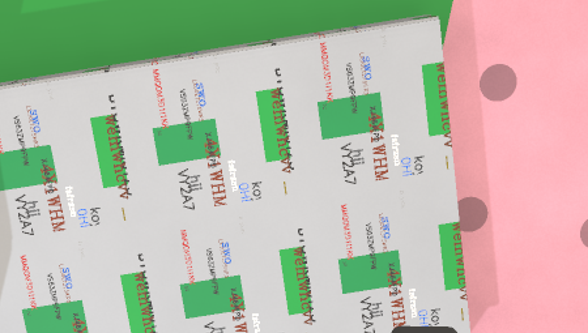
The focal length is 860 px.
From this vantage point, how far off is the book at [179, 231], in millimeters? 314 millimeters
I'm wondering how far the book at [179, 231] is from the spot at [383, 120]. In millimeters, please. 84 millimeters
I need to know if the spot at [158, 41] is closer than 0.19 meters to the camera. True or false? false
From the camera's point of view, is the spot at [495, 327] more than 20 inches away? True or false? false
